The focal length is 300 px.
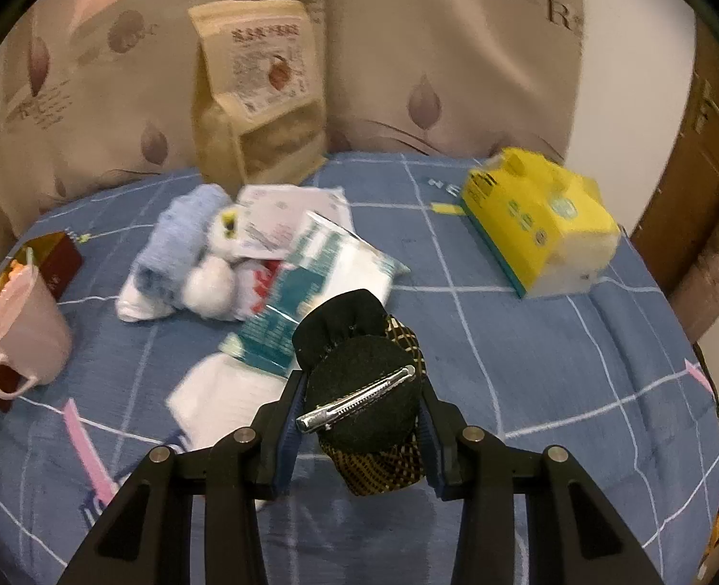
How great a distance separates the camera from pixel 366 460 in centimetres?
9.0

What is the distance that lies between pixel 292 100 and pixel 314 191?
0.457 ft

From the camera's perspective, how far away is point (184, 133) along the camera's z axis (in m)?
0.366

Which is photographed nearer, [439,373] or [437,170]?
[439,373]

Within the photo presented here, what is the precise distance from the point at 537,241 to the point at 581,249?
1.66 inches

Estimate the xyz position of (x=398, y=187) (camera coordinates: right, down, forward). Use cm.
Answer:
(4.7, -12.7, 34.1)

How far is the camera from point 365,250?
19.6 cm

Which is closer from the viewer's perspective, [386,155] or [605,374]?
[605,374]

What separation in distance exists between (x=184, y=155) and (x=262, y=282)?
1.225ft

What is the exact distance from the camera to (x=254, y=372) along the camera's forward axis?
0.148m

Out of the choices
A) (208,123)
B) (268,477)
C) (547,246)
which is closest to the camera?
(268,477)

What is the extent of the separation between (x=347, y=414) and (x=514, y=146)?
49.5 centimetres

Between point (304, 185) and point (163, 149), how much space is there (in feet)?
0.953

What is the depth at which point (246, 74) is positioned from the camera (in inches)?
8.38

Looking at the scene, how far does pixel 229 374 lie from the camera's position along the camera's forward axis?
14.4 cm

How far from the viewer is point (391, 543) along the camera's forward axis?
0.355ft

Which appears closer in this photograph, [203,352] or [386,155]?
[203,352]

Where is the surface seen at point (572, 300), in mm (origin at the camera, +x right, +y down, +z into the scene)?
(204, 6, 229)

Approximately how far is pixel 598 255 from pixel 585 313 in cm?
5.7

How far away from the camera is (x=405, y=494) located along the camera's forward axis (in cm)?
12.8

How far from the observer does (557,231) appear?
0.585 ft

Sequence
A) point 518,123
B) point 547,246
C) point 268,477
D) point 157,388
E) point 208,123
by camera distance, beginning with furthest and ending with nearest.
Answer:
point 518,123 > point 208,123 > point 547,246 > point 157,388 > point 268,477

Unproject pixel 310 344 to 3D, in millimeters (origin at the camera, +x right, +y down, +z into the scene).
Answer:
(-19, 20, 112)
